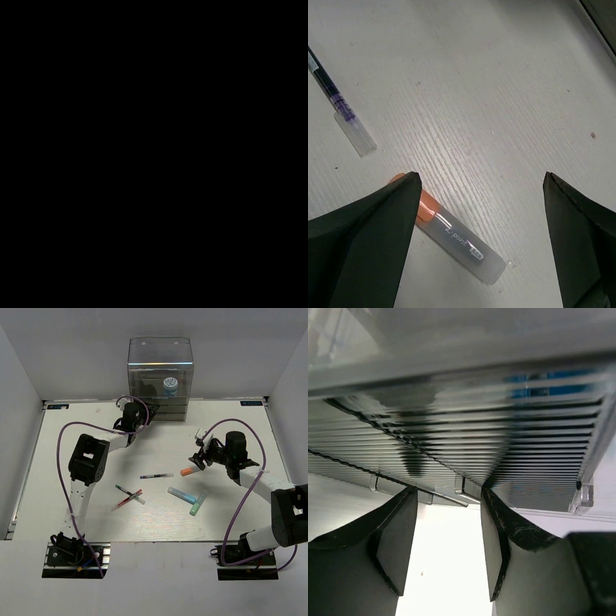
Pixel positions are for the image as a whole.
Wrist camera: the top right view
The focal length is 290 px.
Question: quick check: the dark pen seen at (324, 77) left or right of the tool tip
Answer: Left, no doubt.

Question: which way to nudge the arm for the orange-capped highlighter seen at (453, 241), left or right
Answer: It's left for the orange-capped highlighter seen at (453, 241).

Question: how much further does the gripper need to advance to be level with the dark pen seen at (324, 77)
[cm] A rough figure will do.
Answer: Around 12 cm forward.

Question: Give the depth of the orange-capped highlighter seen at (453, 241) relative to the camera. [cm] A rough figure will do.
Answer: About 23 cm from the camera.

